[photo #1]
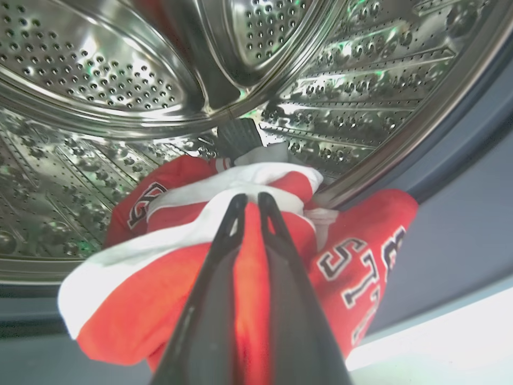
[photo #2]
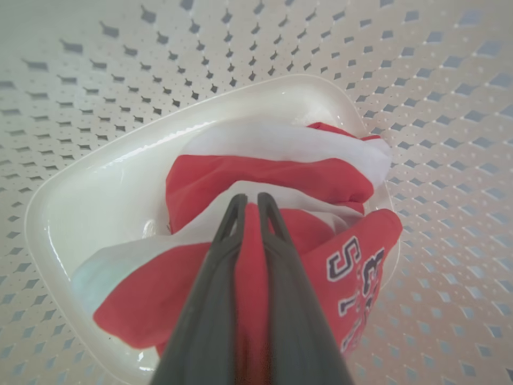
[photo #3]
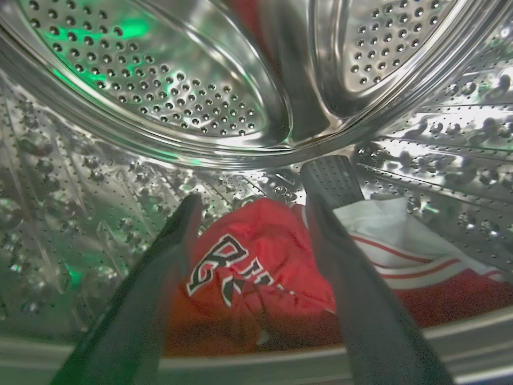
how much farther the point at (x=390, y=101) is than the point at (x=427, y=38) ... 0.050 meters
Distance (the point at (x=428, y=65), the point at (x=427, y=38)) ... 0.030 meters
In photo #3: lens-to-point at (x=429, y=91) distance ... 0.308 meters
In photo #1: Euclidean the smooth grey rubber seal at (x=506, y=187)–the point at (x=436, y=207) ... 0.036 meters
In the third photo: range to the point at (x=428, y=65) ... 0.296 meters
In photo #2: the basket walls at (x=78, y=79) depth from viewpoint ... 0.102 meters
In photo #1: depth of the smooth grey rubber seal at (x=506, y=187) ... 0.129 meters
